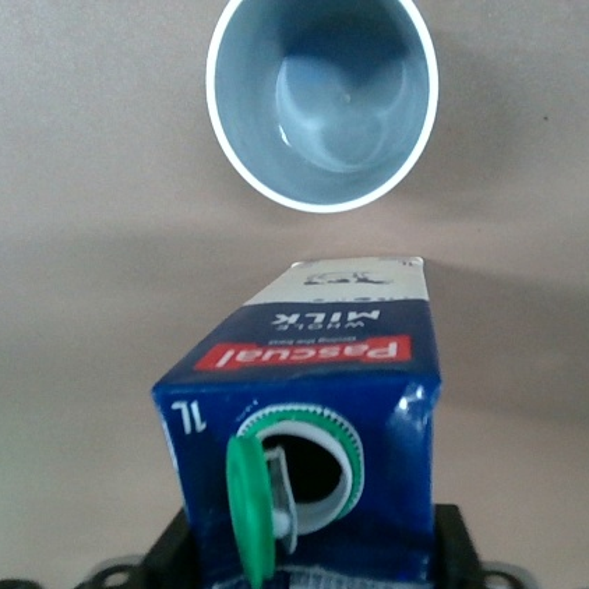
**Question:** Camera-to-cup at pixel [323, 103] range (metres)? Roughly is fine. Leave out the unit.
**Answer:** 0.28

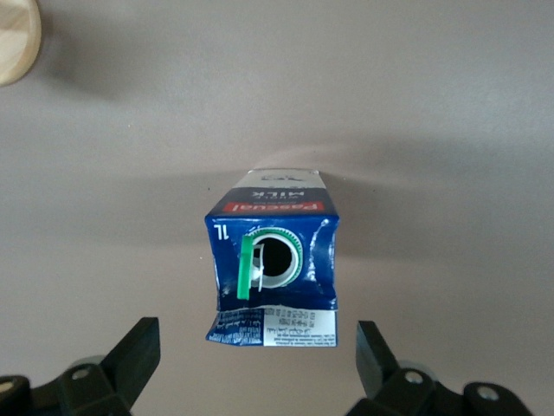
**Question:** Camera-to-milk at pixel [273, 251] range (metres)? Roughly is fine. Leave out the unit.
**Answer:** 0.18

